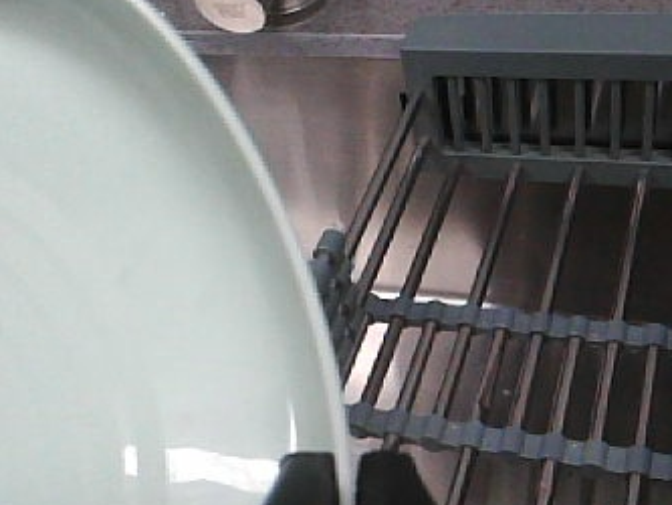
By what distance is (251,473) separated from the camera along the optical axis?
0.15 meters

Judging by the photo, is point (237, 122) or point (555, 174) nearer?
point (237, 122)

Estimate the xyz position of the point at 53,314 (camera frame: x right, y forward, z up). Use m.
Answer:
(-0.045, 0.159, -0.010)

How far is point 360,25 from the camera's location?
1.953ft

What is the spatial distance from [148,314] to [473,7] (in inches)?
18.30

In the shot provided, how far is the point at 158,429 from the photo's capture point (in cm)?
15.2

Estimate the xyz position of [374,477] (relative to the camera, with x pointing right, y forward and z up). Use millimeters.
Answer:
(4, 106, -24)

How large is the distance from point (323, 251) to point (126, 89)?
312mm

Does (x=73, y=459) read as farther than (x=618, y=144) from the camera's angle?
No

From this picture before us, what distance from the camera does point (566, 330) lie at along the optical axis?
472mm

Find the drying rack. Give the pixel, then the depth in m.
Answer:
(594,45), 0.484 m

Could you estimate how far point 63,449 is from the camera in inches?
6.10

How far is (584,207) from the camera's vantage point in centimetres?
51.7

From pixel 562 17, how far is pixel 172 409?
1.315 feet

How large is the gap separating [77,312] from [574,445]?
11.85 inches

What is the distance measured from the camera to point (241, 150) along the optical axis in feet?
0.43

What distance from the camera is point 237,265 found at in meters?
0.15

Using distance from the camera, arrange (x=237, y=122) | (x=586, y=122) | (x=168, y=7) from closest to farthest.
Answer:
(x=237, y=122) → (x=586, y=122) → (x=168, y=7)
